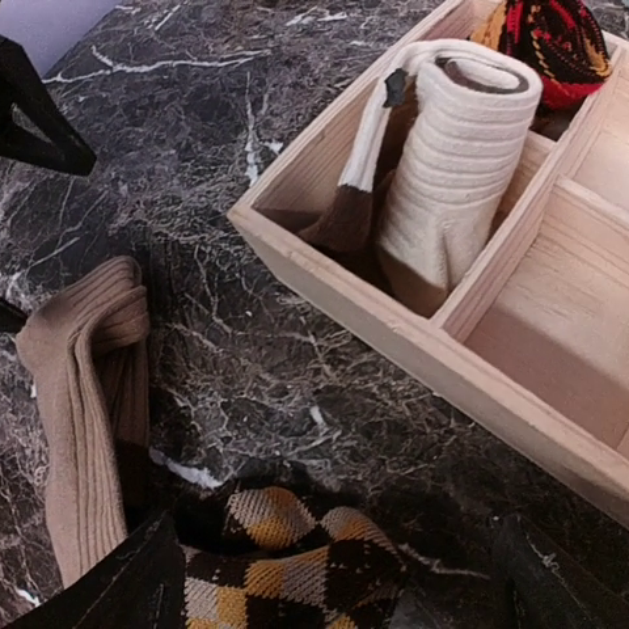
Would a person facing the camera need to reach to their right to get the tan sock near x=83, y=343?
Yes

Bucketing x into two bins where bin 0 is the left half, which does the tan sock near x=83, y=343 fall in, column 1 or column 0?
Column 0

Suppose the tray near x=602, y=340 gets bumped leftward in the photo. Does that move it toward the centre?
Yes

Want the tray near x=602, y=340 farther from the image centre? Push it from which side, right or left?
Left

